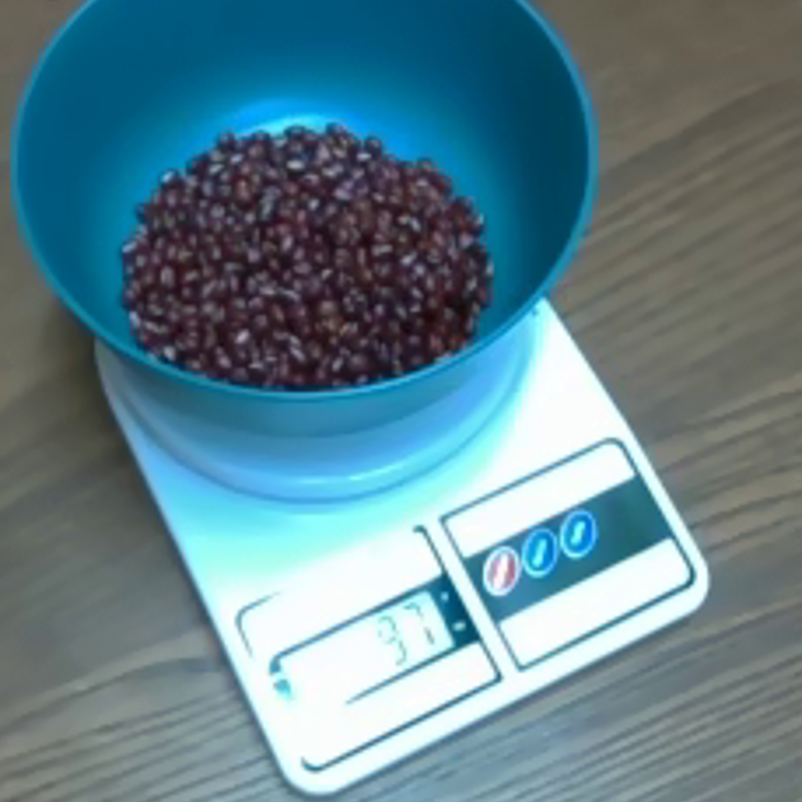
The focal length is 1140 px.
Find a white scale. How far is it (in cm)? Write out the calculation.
Position in the image: (443, 555)
Edges: (195, 580), (601, 389)
Size in pixels = √((601 − 195)² + (580 − 389)²) = 449 px
Physical size ≈ 15.0 cm
Depth = focal length × physical size ÷ size in pixels = 1140 × 15.0 ÷ 449 = 38.1 cm
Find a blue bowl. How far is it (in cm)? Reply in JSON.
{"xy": [302, 22], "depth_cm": 37.7}
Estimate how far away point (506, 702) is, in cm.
35.6
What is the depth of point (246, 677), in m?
0.35
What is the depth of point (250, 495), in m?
0.37
